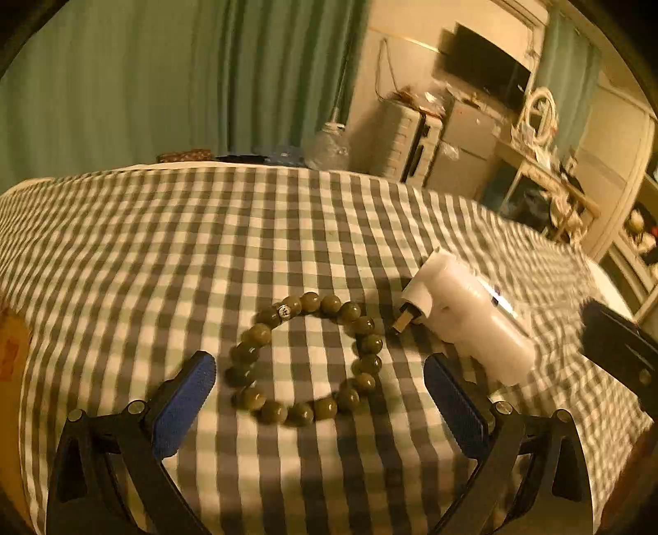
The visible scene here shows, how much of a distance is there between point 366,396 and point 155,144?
1247 millimetres

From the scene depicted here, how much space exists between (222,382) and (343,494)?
6.4 cm

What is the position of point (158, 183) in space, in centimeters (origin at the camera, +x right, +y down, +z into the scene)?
(-12.9, -7.8, 16.3)

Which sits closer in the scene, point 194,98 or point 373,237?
point 373,237

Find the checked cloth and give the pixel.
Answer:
(206, 247)

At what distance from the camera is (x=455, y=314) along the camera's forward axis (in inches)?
4.40

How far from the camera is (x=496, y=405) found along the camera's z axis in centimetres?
6.1

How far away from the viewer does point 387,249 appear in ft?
0.525

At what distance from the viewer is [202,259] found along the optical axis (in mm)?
129

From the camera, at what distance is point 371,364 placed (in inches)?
4.13

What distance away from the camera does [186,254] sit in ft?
0.426

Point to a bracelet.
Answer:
(306, 362)

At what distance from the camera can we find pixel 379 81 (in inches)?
47.72

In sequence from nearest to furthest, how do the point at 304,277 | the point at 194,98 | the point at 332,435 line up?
the point at 332,435 < the point at 304,277 < the point at 194,98

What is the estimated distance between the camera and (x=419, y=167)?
1.266 metres

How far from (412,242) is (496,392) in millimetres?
114

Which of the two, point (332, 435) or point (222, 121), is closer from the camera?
point (332, 435)

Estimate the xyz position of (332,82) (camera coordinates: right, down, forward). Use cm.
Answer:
(8.8, -127.6, 126.9)
